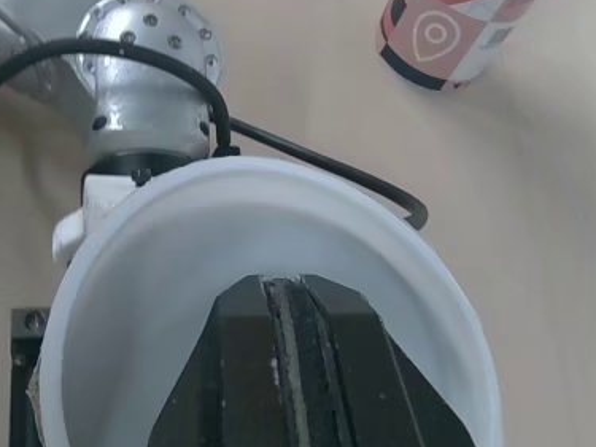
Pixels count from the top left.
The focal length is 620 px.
How far back from the lens is point [487, 213] (inches)? No need to be exact. Leave out the unit.
=> 13
Depth order question: does point [150, 336] come after point [337, 307] going away from the camera? Answer yes or no.
=> Yes.
How far off is point [565, 247] from whoever took this picture (inches)? No need to be exact. Leave out the unit.
=> 13
I want to know how far point [487, 213] is from point [456, 360]. Report lengths in inches. No need to be exact. Leave out the unit.
=> 9
Compared with point [456, 360], is point [342, 31] farther from the camera? Answer yes or no.
=> Yes.
Now find how far point [337, 307] is from point [23, 19]. Report lengths in inches. No need to be exact. Leave out the unit.
=> 7
